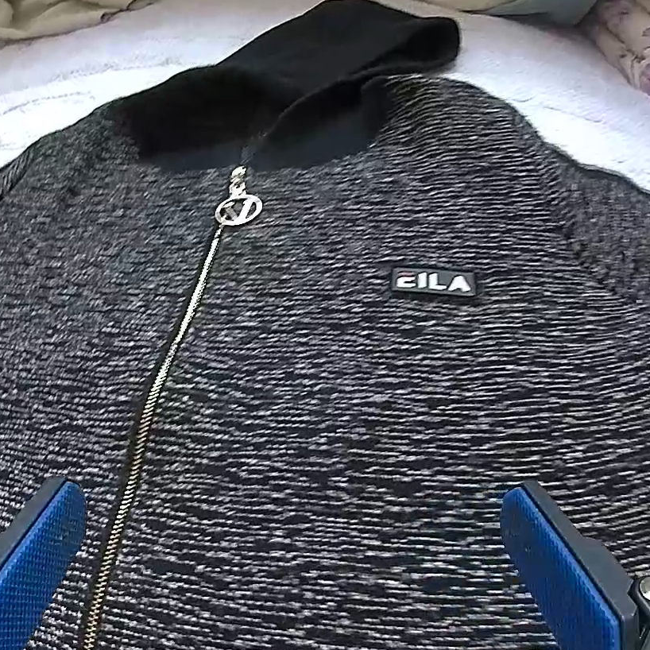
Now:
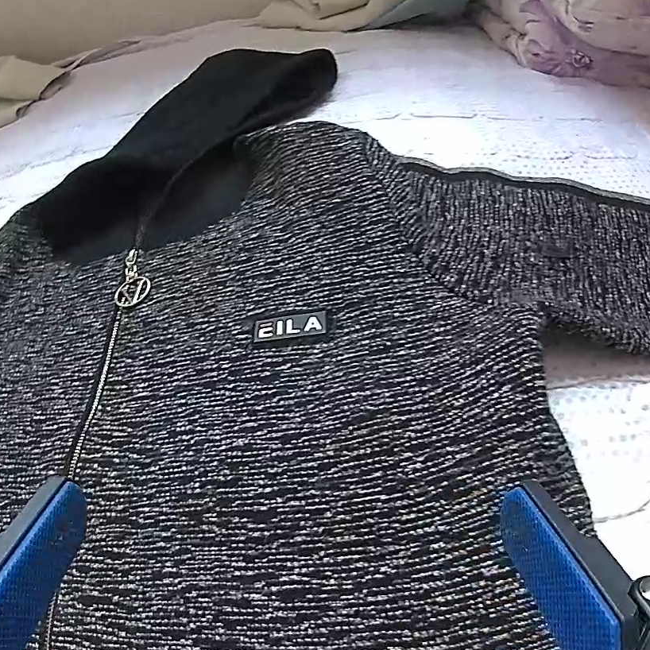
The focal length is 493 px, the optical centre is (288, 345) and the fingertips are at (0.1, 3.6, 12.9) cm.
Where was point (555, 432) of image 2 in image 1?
out of view
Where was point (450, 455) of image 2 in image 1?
[612, 449]
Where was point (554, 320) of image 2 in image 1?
out of view
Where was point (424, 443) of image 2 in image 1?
[584, 432]
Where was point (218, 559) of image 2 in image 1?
[346, 533]
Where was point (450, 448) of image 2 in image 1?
[611, 441]
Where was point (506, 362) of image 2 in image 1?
out of view
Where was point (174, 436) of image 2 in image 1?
[293, 379]
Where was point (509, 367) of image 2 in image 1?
out of view
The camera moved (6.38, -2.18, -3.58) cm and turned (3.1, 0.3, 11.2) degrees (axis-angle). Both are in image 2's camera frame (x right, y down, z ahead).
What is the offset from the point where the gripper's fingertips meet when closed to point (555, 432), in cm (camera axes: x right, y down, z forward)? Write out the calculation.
In image 1: out of view, so can't triangulate
Depth by eye ~ 18.1 cm
Right of the camera ~ 11.1 cm
Down from the camera ~ 3.6 cm
Offset = (right, down, depth) - fingertips = (11.1, 3.6, 18.1) - (0.1, 3.6, 12.9) = (11.0, 0.0, 5.2) cm
Between the fingers? no
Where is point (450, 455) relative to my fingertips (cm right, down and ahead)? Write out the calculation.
In image 1: (612, 449)
Lens distortion: too large to triangulate
Depth by eye ~ 19.3 cm
Right of the camera ~ 6.7 cm
Down from the camera ~ 4.6 cm
Offset = (right, down, depth) - fingertips = (6.7, 4.6, 19.3) - (0.1, 3.6, 12.9) = (6.6, 1.0, 6.4) cm
Between the fingers? no
